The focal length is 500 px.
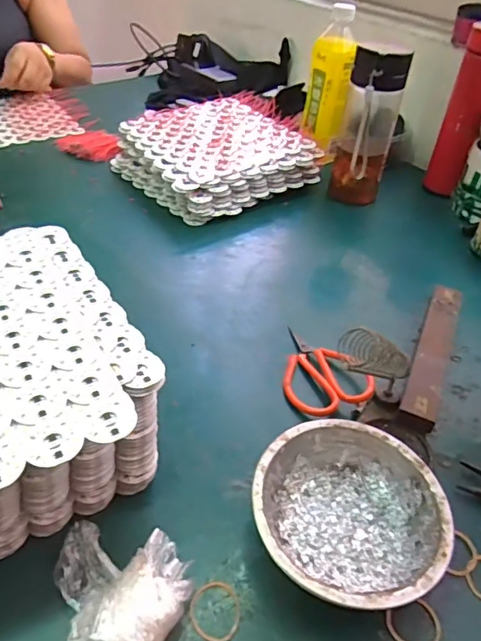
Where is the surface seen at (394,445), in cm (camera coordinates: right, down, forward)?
(11.2, 9.1, 36.9)

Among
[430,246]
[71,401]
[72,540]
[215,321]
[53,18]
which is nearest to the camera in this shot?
[71,401]

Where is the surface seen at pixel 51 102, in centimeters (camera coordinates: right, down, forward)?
(-33.3, -38.4, 88.9)

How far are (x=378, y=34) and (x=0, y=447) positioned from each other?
0.745m

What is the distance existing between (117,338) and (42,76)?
0.701 metres

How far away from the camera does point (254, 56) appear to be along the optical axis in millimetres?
954

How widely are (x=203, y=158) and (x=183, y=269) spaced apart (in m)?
0.179

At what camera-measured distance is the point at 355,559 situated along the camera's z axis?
0.339m

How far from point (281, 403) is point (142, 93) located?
0.812 meters

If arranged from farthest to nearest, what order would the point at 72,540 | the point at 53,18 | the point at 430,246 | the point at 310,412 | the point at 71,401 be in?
the point at 53,18 > the point at 430,246 > the point at 310,412 > the point at 72,540 > the point at 71,401

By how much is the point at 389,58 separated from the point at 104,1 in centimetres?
111.6

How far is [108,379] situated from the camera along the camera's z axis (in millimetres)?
307

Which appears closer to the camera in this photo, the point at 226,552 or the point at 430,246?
the point at 226,552

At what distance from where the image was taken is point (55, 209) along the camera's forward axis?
2.069ft

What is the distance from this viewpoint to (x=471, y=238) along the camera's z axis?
636mm

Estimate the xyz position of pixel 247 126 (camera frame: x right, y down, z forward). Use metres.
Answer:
(0.010, -0.283, 0.737)

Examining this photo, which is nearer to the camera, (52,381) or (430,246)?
(52,381)

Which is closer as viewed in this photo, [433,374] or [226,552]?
[226,552]

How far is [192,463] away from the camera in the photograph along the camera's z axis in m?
0.393

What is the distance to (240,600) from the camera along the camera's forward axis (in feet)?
1.049

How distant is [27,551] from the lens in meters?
0.333

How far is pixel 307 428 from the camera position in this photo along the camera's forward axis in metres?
0.375

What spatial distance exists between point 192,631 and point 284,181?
0.542m
